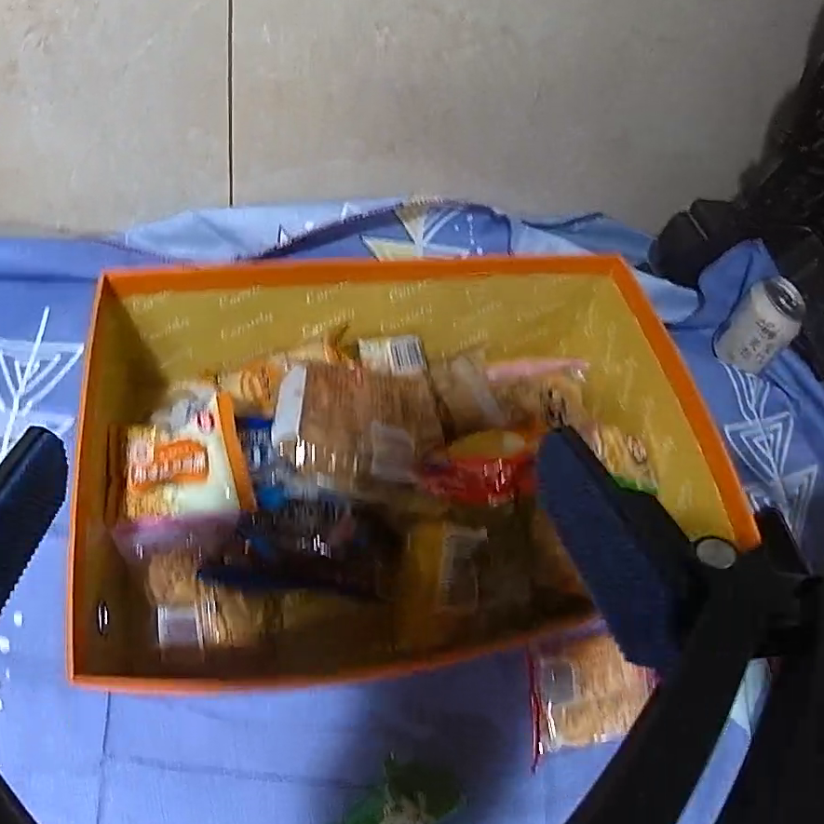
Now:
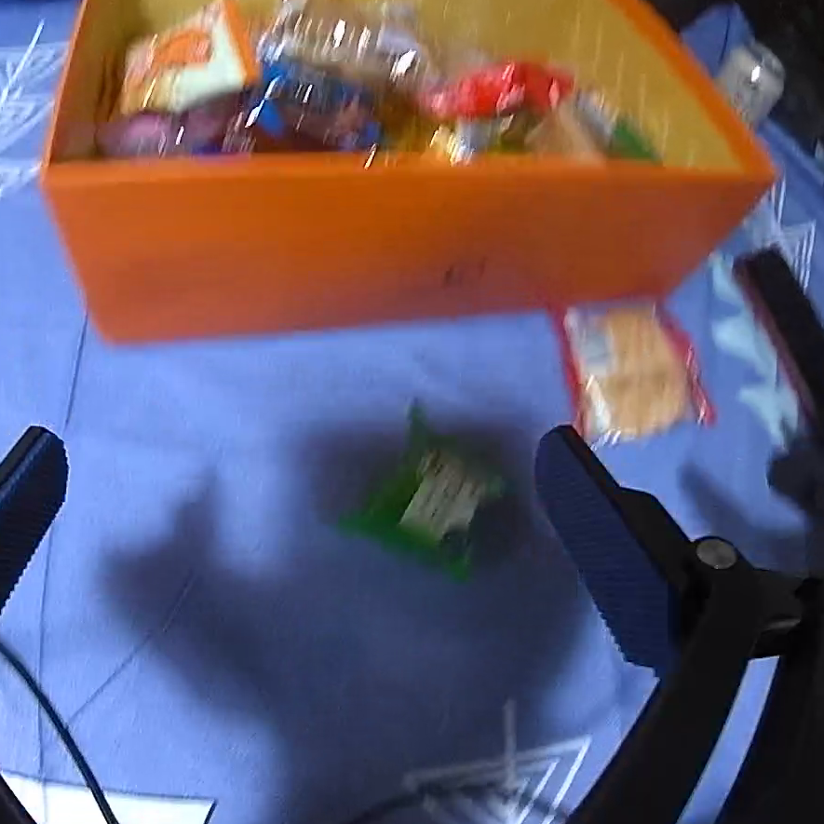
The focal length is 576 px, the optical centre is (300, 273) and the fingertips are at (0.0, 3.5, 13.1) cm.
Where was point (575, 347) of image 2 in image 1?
[543, 684]
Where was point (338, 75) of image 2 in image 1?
[330, 497]
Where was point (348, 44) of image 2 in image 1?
[340, 469]
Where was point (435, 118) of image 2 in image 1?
[429, 514]
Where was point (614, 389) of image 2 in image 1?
[573, 715]
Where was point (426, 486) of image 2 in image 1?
[388, 820]
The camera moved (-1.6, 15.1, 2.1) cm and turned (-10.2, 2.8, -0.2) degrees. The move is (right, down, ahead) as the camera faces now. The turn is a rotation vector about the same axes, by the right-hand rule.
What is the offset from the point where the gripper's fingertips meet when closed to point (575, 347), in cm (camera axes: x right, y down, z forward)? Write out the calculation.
In image 1: (543, 684)
Lens distortion: too large to triangulate
Estimated depth ≈ 26.3 cm
Right of the camera ≈ 13.8 cm
Down from the camera ≈ 3.7 cm
From the fingertips = (right, down, depth) - fingertips = (13.8, 3.7, 26.3) - (0.0, 3.5, 13.1) = (13.8, 0.2, 13.2) cm
Would closing now pinch that exact spot? no
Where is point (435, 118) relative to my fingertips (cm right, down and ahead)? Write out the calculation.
In image 1: (429, 514)
Lens distortion: too large to triangulate
Estimated depth ≈ 27.7 cm
Right of the camera ≈ 6.8 cm
Down from the camera ≈ -7.8 cm
From the fingertips = (right, down, depth) - fingertips = (6.8, -7.8, 27.7) - (0.0, 3.5, 13.1) = (6.8, -11.3, 14.6) cm
Would closing now pinch that exact spot? no
